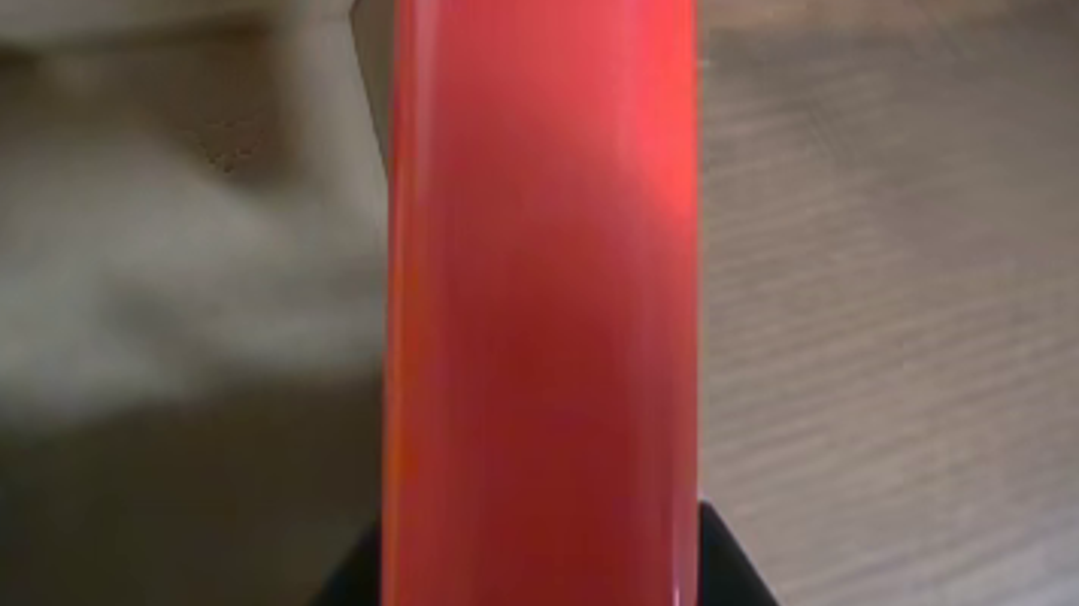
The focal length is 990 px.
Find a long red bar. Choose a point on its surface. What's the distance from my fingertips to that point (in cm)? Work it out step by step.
Where the fingertips would meet: pixel (515, 568), depth ≈ 9.5 cm
Long red bar: pixel (537, 525), depth ≈ 6.4 cm
Ahead = object depth - fingertip depth = 6.4 - 9.5 = -3.1 cm
Right of the fingertips ≈ 0.2 cm
Down from the fingertips ≈ -1.4 cm
Distance = √(ahead² + right² + down²) = √((-3.1)² + 0.2² + (-1.4)²) = 3.4 cm
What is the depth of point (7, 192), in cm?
19.3
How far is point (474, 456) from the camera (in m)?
0.065
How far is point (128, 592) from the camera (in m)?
0.190
